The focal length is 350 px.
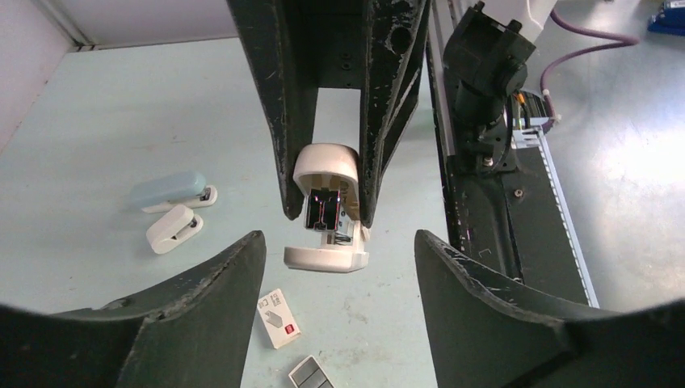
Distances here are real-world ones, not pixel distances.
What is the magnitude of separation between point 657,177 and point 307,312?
45.1 cm

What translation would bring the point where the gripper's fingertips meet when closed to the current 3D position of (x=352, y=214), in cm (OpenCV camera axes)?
(0.6, -0.9, 0.7)

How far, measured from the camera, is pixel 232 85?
1.923ft

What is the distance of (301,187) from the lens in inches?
6.01

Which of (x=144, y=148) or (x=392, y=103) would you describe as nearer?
(x=392, y=103)

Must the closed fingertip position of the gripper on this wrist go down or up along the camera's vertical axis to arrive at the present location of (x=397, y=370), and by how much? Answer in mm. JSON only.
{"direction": "down", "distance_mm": 158}

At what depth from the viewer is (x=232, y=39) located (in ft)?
2.145

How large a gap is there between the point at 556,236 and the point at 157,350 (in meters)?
0.427

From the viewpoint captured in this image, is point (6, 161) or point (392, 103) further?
point (6, 161)

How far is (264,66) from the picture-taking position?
0.137 metres

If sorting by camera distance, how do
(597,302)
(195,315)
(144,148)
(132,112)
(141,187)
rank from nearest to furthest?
1. (195,315)
2. (597,302)
3. (141,187)
4. (144,148)
5. (132,112)

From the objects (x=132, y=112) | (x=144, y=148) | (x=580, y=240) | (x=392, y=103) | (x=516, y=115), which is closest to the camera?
(x=392, y=103)

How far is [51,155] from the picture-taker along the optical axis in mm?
553

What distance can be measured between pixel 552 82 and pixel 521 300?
0.553 metres

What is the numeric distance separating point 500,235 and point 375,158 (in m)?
0.313

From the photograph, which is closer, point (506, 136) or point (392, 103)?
point (392, 103)

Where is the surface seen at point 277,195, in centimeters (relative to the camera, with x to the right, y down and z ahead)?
(-9.0, 0.0, 46.6)

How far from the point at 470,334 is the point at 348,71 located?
139 millimetres

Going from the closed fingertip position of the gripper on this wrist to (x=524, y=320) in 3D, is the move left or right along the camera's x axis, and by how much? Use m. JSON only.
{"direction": "right", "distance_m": 0.033}

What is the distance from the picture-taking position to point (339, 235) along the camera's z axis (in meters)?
0.148

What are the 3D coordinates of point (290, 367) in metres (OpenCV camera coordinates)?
(-0.057, 0.179, 0.359)

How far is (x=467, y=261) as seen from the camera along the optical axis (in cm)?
10.5

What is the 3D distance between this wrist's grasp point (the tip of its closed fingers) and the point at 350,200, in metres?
0.016

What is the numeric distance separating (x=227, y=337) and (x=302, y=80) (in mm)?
109

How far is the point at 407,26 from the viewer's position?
0.401ft

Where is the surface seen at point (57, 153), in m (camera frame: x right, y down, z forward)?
(-0.464, -0.067, 0.554)

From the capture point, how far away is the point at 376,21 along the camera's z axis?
12.2cm
